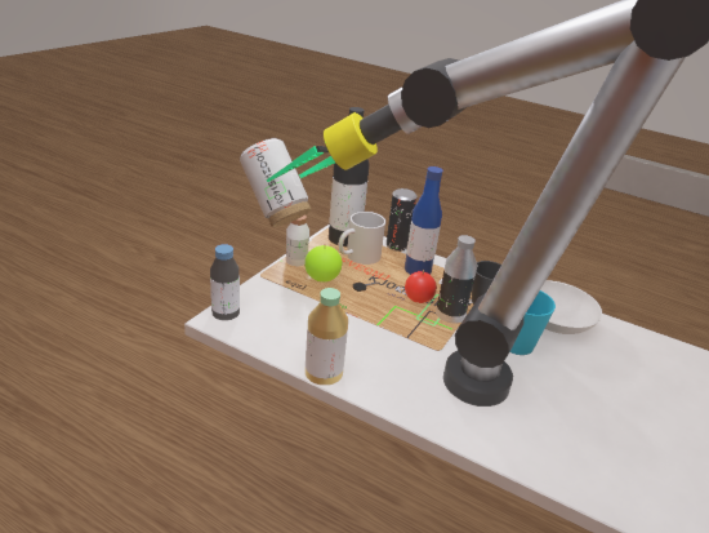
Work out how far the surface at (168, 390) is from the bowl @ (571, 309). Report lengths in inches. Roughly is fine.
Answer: 51
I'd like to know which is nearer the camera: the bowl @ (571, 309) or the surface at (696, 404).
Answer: surface at (696, 404)
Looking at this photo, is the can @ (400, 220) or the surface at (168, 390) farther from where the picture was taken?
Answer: surface at (168, 390)
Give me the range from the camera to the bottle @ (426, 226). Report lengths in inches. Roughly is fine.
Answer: 47
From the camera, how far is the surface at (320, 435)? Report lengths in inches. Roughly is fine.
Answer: 72
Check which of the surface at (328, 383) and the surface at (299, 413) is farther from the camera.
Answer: surface at (299, 413)
